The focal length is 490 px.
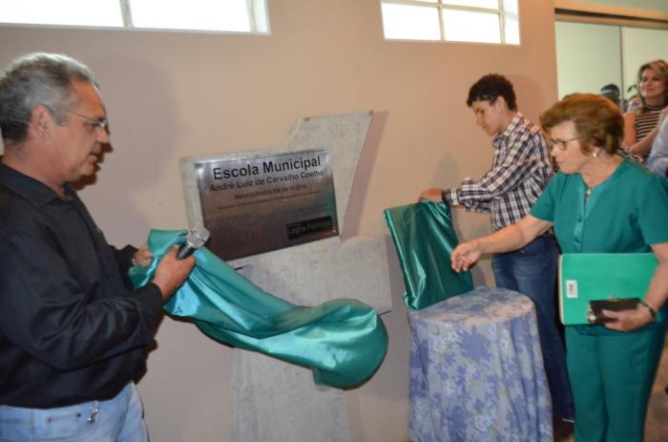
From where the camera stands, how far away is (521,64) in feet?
9.23

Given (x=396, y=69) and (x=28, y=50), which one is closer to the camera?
(x=28, y=50)

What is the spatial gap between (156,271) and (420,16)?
195cm

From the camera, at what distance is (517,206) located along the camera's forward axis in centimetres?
226

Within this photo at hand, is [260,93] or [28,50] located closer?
[28,50]

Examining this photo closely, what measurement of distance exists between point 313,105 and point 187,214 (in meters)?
0.68

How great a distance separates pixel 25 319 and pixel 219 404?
1017 mm

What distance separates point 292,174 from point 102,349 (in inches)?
38.5

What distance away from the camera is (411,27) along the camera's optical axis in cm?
249

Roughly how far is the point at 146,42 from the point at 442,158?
1489 millimetres

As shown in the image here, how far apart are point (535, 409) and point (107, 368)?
1676 millimetres

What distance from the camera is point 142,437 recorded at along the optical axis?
1408 mm

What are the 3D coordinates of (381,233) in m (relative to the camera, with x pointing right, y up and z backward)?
(0.22, -0.06, -2.27)

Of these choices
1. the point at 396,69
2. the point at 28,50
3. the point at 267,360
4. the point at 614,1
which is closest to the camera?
the point at 28,50

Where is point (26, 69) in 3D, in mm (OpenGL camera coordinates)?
(-699, 345, -1105)

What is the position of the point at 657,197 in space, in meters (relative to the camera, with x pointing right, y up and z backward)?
(0.98, 0.07, -1.47)

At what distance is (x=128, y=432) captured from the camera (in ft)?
4.47

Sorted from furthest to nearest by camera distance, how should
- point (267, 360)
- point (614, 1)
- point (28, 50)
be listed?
point (614, 1) > point (267, 360) > point (28, 50)

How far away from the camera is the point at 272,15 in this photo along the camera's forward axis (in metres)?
1.84

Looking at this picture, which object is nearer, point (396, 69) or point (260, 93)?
point (260, 93)

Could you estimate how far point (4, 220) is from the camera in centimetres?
102

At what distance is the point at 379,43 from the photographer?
217 centimetres

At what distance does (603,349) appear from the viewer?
5.29 feet
